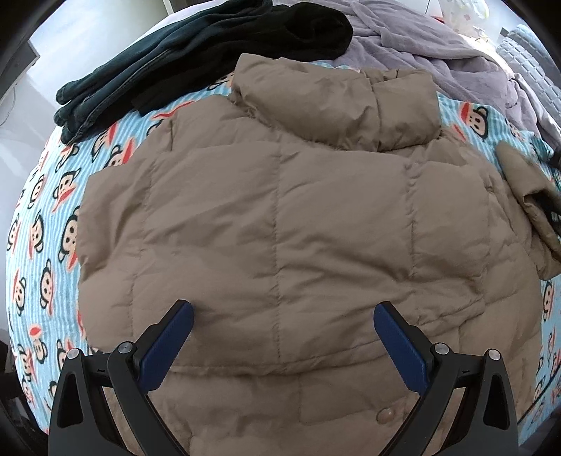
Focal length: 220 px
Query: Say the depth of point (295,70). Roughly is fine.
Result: I'd estimate 0.17 m.
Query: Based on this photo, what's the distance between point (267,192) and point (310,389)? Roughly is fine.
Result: I get 0.13 m.
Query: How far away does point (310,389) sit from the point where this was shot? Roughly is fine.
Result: 0.11 m, roughly.
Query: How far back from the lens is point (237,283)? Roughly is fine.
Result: Looks like 0.12 m.
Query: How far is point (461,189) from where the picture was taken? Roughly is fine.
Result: Approximately 0.13 m.
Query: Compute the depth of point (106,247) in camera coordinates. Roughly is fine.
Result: I'd say 0.13 m.
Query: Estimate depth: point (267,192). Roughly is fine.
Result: Estimated at 0.13 m.
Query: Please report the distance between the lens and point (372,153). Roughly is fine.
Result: Maybe 0.15 m.
